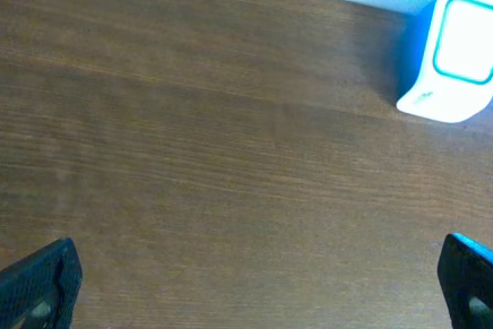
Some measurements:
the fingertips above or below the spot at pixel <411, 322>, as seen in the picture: Above.
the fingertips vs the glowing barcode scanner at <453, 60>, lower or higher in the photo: Lower.
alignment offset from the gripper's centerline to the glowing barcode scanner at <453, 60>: Right by 20.0 centimeters, down by 3.3 centimeters.
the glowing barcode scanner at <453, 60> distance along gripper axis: 30.5 centimeters.
